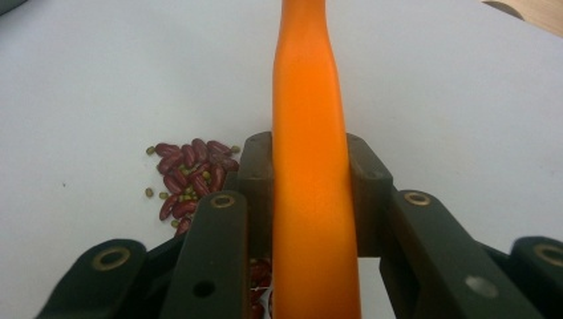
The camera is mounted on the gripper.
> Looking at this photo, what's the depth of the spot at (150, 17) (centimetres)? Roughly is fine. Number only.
21
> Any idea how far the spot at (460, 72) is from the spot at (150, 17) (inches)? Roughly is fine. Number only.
9
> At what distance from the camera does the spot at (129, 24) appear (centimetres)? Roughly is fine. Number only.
21
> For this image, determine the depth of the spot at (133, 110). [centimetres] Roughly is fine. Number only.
18
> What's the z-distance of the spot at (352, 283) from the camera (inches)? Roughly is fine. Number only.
3
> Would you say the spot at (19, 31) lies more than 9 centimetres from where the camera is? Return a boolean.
True
